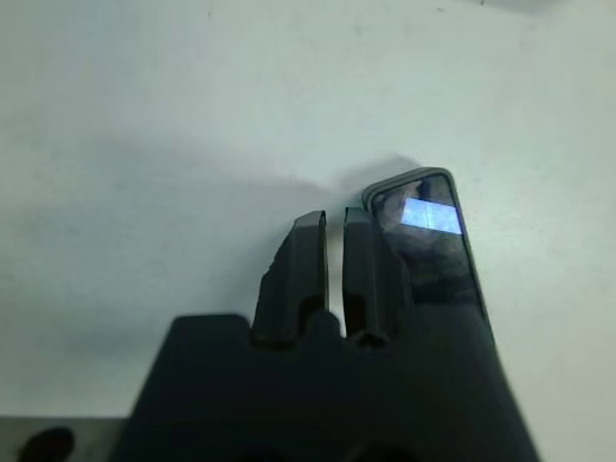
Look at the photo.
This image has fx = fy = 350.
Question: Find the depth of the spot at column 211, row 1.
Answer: It's roughly 108mm from the lens.

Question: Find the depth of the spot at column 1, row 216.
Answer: It's roughly 122mm from the lens.

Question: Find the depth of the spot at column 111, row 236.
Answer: It's roughly 124mm from the lens.

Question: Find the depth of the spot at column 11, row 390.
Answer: It's roughly 137mm from the lens.

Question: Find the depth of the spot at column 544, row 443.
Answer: It's roughly 143mm from the lens.

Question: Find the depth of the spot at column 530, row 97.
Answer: It's roughly 113mm from the lens.

